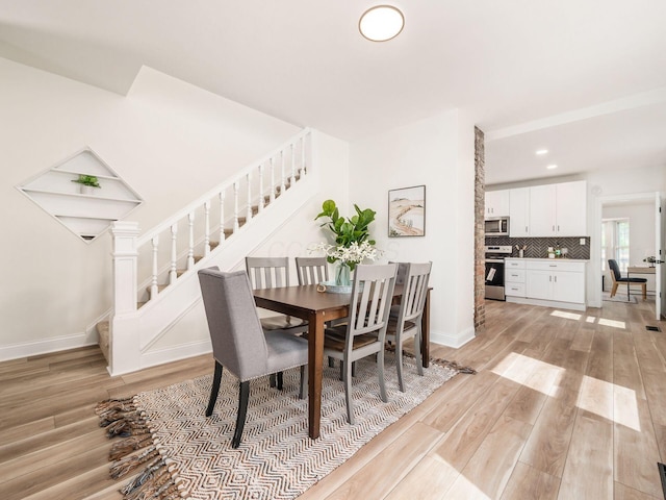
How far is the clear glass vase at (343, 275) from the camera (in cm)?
253.5
